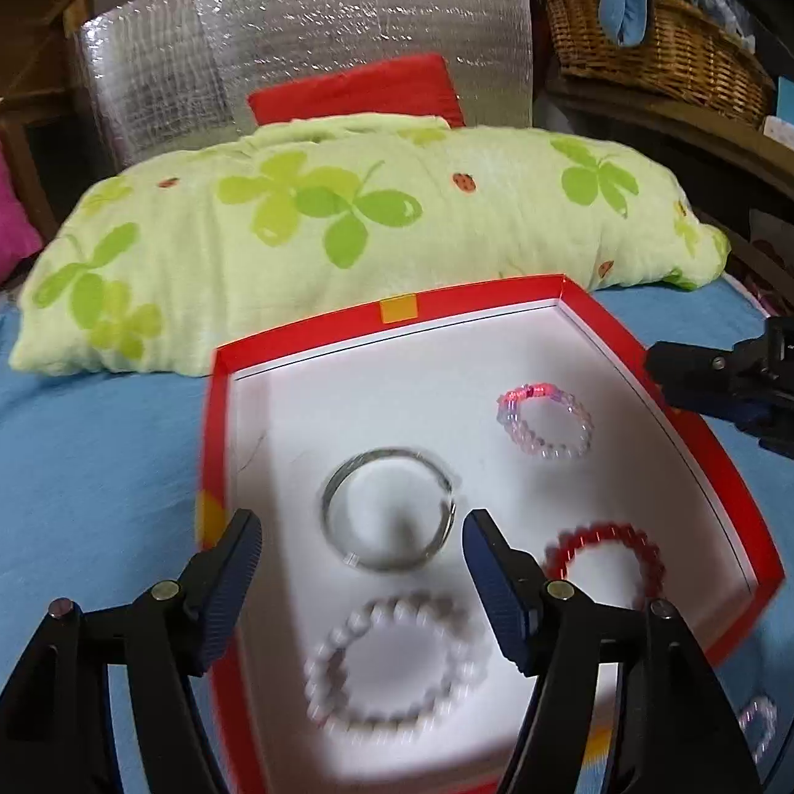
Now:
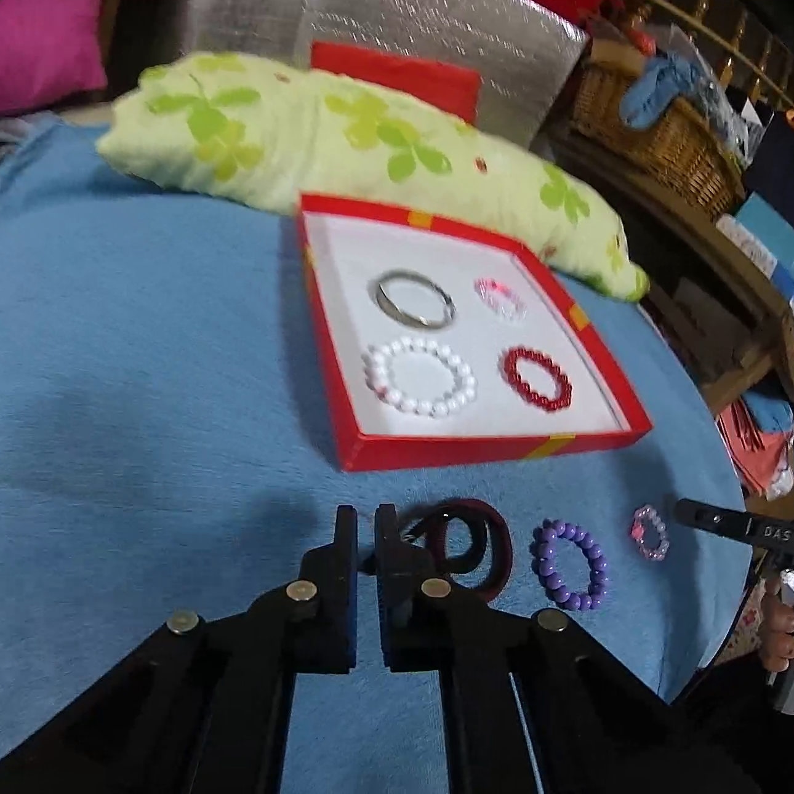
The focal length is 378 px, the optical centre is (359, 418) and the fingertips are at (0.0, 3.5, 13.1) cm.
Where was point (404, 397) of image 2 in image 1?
[361, 714]
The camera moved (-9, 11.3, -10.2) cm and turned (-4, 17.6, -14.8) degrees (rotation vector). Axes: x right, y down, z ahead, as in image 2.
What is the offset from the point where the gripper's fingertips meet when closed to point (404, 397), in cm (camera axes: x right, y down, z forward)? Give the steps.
In image 1: (361, 714)
Lens distortion: too large to triangulate
Estimated depth ≈ 20.9 cm
Right of the camera = (x - centre x) * depth / focal length = (404 - 359) * 20.9 / 378 = 2.5 cm
Down from the camera = (y - centre y) * depth / focal length = (397 - 418) * 20.9 / 378 = -1.2 cm
From the fingertips = (right, down, depth) - fingertips = (2.5, -1.2, 20.9) - (0.0, 3.5, 13.1) = (2.5, -4.7, 7.8) cm
If I closed now, would that point be between the fingertips? no
